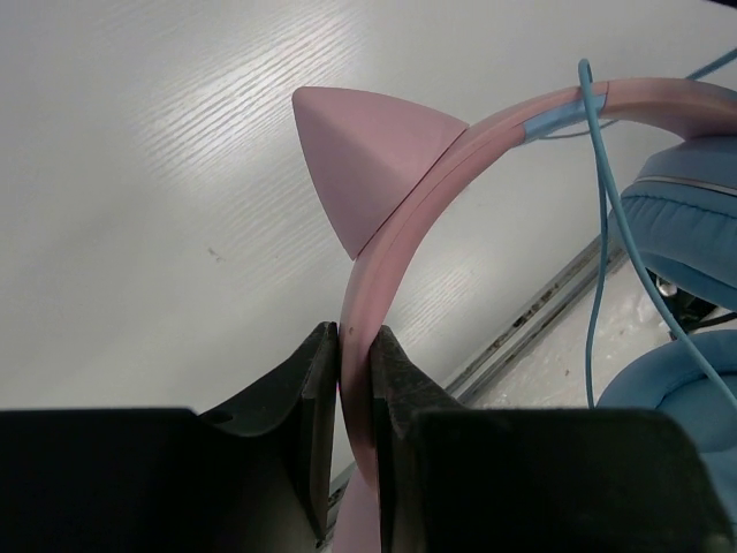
### From where this photo was taken, how far away is the spot at pixel 506,45?
0.381 m

### closest to cam between the spot at pixel 531,68 and the spot at pixel 312,157?
The spot at pixel 312,157

### For the spot at pixel 556,383 and the spot at pixel 332,370, how much farther from the camera is the first?
0.276 m

### Could you estimate how far the spot at pixel 536,354 is from the camera?
0.391 m

### If I'm looking through this camera, how far away is the spot at pixel 9,403?
0.276 m

